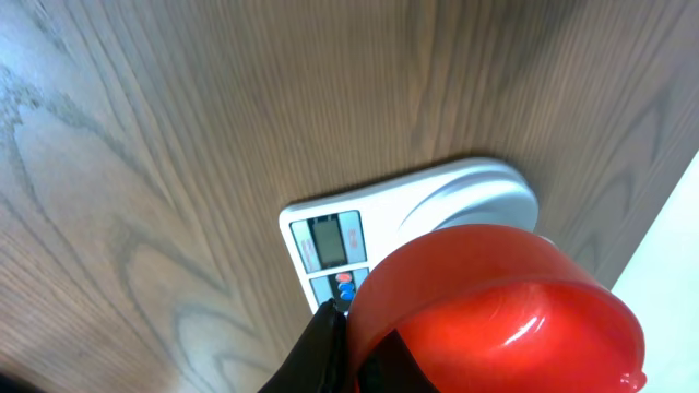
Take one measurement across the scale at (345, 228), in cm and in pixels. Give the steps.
True span ≈ 20.6 cm
Edge pixels: (295, 267), (524, 181)
Span in the image = sqrt((524 - 295)^2 + (267 - 181)^2) = 245 px
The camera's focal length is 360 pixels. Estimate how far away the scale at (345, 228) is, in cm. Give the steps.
Distance from the camera = focal length * true span / span in the image = 360 * 20.6 / 245 = 30.3 cm
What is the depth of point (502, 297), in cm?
10.0
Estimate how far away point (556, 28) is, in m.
0.246
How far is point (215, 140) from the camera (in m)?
0.226
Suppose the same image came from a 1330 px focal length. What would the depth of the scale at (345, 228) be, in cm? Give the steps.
Distance from the camera = focal length * true span / span in the image = 1330 * 20.6 / 245 = 111.8 cm
